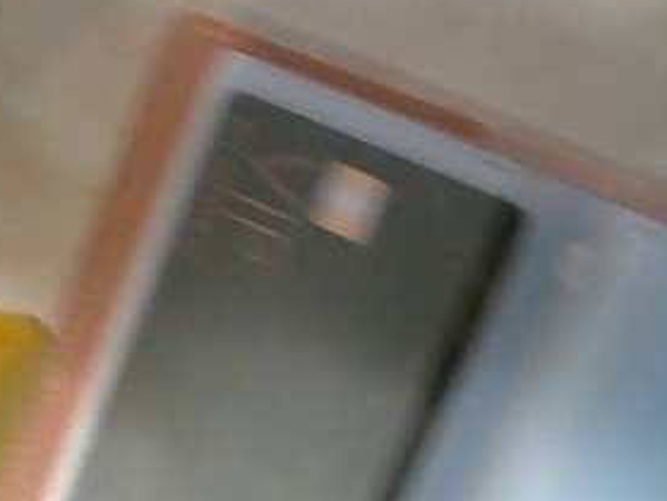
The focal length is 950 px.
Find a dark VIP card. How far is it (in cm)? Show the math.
Position in the image: (327, 276)
Opposite edges: (142, 317), (418, 440)
Size in the image = √((418 − 142)² + (440 − 317)²) = 302 px
Actual size ≈ 5.2 cm
Distance from the camera = focal length × actual size / size in the image = 950 × 5.2 / 302 = 16.4 cm
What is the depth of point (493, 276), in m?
0.15
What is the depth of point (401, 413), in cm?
15.7
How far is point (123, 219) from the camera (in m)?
0.18
